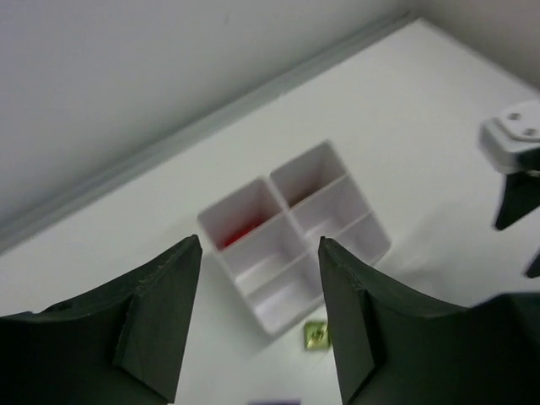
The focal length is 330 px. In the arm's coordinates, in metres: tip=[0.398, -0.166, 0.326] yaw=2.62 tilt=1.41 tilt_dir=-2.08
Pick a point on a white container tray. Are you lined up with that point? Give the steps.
White container tray: at (265, 229)
Where the gripper would land if lowered vertically: (277, 343)
Error right in the picture ~ -0.011 m
Error up in the picture ~ 0.116 m
Picture right, in the arm's axes = (cos(yaw), sin(yaw)) = (cos(2.62), sin(2.62)) = (-0.867, 0.498)
Picture up, in the arm's axes = (-sin(yaw), cos(yaw)) = (-0.498, -0.867)
Move = error right * picture right + error up * picture up = -0.011 * (-0.867, 0.498) + 0.116 * (-0.498, -0.867) = (-0.048, -0.106) m
New position = tip + move = (0.398, -0.166) + (-0.048, -0.106) = (0.350, -0.272) m
Distance to move = sqrt((-0.048)**2 + (-0.106)**2) = 0.116 m
Lined up (within 0.02 m)? 0.116 >= 0.02, so no
